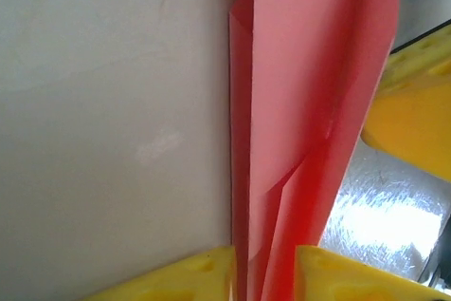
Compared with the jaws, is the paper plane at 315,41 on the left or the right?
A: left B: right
B
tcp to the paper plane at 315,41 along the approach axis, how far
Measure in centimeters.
4 cm
